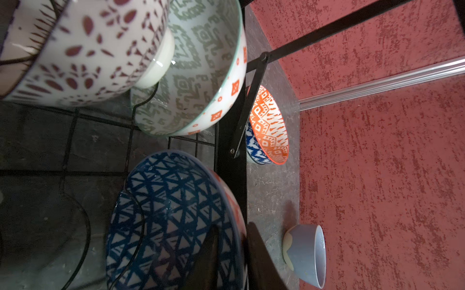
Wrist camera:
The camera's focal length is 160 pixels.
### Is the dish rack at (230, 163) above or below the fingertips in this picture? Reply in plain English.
In the picture, the dish rack at (230, 163) is above the fingertips.

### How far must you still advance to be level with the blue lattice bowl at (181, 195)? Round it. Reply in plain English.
Around 5 centimetres to go.

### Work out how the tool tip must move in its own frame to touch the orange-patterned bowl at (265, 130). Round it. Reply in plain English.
Move 7 centimetres right, 3 centimetres down and 21 centimetres forward.

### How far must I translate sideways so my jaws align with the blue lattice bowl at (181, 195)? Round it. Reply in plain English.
About 4 centimetres left.

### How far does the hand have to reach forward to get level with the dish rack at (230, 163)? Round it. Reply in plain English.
10 centimetres from the fingertips.

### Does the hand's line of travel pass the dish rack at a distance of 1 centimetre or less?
no

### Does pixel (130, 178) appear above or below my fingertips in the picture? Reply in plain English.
Pixel (130, 178) appears above the fingertips in the picture.

